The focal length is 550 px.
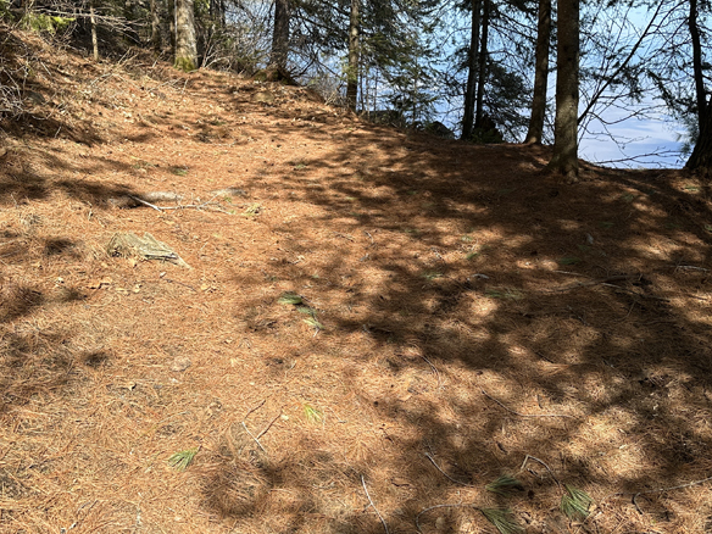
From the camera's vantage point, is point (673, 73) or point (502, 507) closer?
point (502, 507)

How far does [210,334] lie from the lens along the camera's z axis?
3522mm

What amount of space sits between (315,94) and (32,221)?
7605mm

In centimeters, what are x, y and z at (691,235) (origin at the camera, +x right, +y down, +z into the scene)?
(291, -28, 468)

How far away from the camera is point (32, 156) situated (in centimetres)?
499

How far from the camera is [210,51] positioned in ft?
39.5

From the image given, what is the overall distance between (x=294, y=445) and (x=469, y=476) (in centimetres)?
88

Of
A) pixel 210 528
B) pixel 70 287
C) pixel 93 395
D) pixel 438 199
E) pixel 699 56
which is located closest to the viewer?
pixel 210 528

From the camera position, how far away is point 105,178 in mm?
5154

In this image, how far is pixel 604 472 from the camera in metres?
2.76

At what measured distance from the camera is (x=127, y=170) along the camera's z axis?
18.1 ft

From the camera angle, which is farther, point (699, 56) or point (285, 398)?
point (699, 56)

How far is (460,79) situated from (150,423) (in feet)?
42.1

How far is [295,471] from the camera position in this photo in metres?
2.72

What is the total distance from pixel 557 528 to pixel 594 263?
96.7 inches

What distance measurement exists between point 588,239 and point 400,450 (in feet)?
9.35

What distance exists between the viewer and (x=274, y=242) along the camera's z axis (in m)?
4.77

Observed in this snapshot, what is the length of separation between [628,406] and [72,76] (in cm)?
730

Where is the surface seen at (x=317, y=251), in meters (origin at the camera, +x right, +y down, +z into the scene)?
(-0.32, -0.14, 4.70)

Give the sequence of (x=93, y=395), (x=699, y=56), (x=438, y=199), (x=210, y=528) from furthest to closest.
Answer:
(x=699, y=56) → (x=438, y=199) → (x=93, y=395) → (x=210, y=528)

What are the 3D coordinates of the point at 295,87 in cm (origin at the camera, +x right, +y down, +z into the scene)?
(-123, -369, 1104)

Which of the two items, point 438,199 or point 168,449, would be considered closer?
point 168,449

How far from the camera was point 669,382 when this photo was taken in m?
3.21
